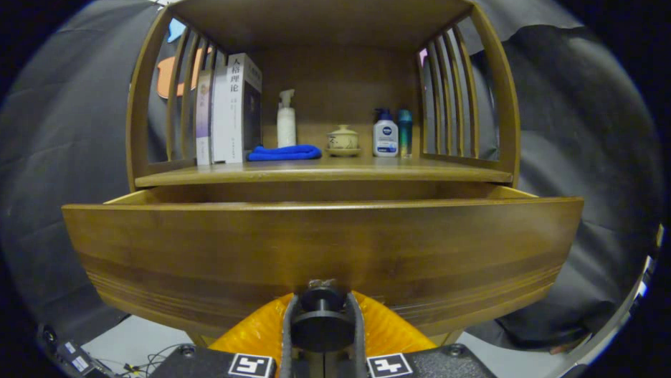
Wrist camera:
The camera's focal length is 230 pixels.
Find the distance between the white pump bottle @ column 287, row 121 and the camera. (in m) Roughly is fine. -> It's roughly 0.52 m from the lens.
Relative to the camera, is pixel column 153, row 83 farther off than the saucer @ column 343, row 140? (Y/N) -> Y
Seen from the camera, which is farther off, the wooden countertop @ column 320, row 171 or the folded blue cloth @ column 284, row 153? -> The folded blue cloth is more distant.
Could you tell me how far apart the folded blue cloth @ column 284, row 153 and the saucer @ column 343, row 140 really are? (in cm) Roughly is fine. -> The distance is about 14 cm.
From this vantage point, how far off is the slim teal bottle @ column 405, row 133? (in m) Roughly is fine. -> 0.57 m.
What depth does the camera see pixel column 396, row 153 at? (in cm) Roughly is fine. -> Maybe 56 cm.
